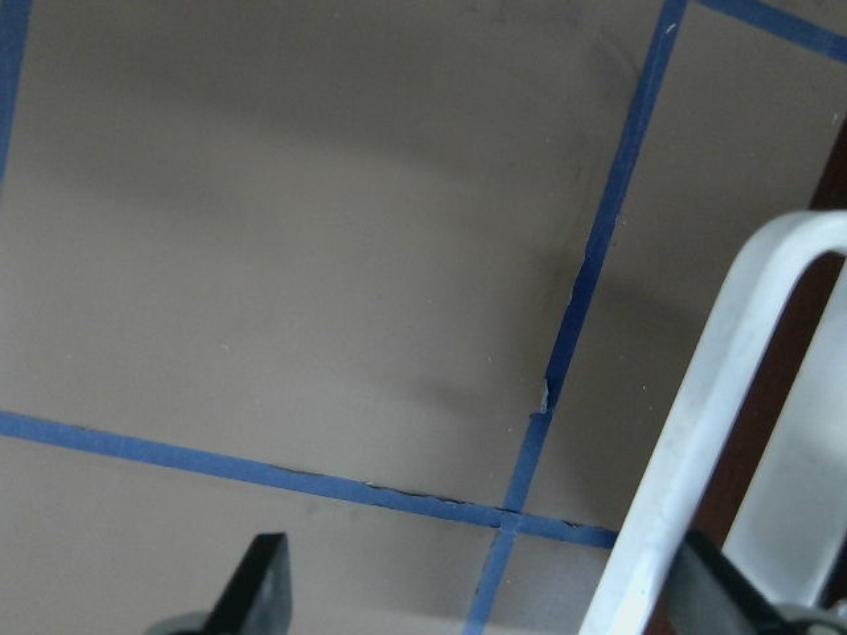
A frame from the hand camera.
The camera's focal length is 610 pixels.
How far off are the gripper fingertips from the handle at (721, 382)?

About 74 millimeters from the handle at (721, 382).

